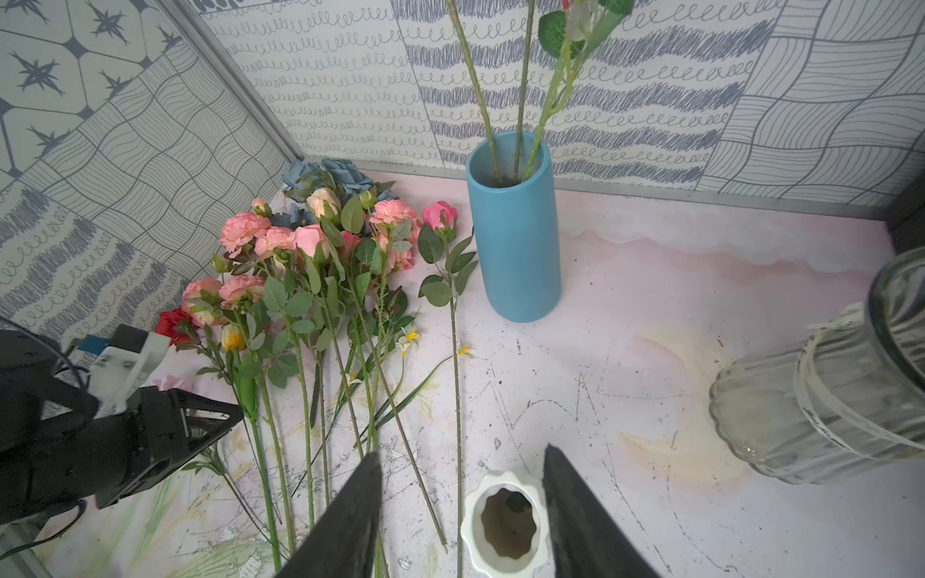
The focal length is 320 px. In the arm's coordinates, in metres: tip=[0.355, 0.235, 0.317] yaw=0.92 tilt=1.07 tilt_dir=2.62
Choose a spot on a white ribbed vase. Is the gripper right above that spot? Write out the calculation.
White ribbed vase: pixel (505, 526)
Where the gripper would land: (505, 492)
Offset right in the picture ≈ -0.003 m
Offset up in the picture ≈ -0.016 m
Picture right, in the arm's axes = (cos(yaw), sin(yaw)) = (cos(0.92), sin(0.92)) = (0.606, 0.796)
Picture up, in the arm's axes = (-sin(yaw), cos(yaw)) = (-0.796, 0.606)
Move = offset right * picture right + offset up * picture up = -0.003 * (0.606, 0.796) + (-0.016) * (-0.796, 0.606) = (0.011, -0.012) m
Target = tip + move = (0.355, 0.235) + (0.011, -0.012) = (0.366, 0.223) m
Distance to move = sqrt(0.011^2 + (-0.012)^2) = 0.016 m
Lined up (within 0.02 m)? 0.016 < 0.02, so yes
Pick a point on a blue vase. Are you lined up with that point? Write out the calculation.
Blue vase: pixel (516, 240)
Where the gripper would land: (505, 492)
Offset right in the picture ≈ 0.021 m
Offset up in the picture ≈ 0.183 m
Picture right, in the arm's axes = (cos(yaw), sin(yaw)) = (cos(0.92), sin(0.92)) = (0.606, 0.796)
Picture up, in the arm's axes = (-sin(yaw), cos(yaw)) = (-0.796, 0.606)
Move = offset right * picture right + offset up * picture up = 0.021 * (0.606, 0.796) + 0.183 * (-0.796, 0.606) = (-0.133, 0.128) m
Target = tip + move = (0.355, 0.235) + (-0.133, 0.128) = (0.222, 0.363) m
Distance to move = sqrt((-0.133)^2 + 0.128^2) = 0.185 m
Lined up (within 0.02 m)? 0.185 >= 0.02, so no
